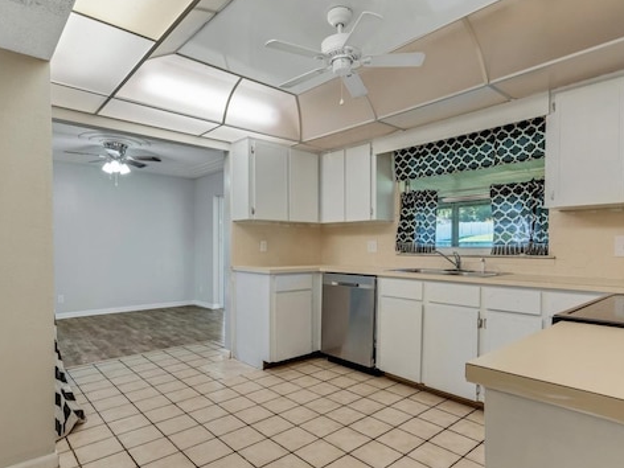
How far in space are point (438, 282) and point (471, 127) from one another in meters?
1.33

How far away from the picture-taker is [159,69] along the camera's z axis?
9.82 feet

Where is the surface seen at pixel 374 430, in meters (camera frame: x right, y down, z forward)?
(0.41, 1.27, 2.47)

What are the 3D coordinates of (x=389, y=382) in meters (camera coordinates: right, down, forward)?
(0.67, 1.29, 3.30)

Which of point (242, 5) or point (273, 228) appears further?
point (273, 228)

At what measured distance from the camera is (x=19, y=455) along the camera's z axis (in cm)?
204

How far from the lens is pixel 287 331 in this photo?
12.3 ft

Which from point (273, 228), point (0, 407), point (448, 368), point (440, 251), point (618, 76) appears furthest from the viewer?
point (273, 228)

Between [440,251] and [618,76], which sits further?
[440,251]

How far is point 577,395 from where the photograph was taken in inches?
28.5

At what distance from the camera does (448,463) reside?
208cm

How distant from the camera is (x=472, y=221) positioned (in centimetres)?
345

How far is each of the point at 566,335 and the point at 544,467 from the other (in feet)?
1.58

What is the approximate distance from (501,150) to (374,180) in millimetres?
1233

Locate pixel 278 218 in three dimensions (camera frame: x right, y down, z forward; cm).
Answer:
(-36, -16, 411)

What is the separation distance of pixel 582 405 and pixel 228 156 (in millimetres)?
3898

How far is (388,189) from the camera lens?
4.00 m

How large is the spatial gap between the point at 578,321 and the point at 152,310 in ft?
21.9

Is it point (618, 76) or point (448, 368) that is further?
point (448, 368)

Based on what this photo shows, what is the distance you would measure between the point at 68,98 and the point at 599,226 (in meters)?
4.05

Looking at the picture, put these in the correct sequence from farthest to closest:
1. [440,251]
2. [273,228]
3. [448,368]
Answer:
1. [273,228]
2. [440,251]
3. [448,368]

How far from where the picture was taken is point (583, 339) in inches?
42.6

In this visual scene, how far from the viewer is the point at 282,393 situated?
309cm
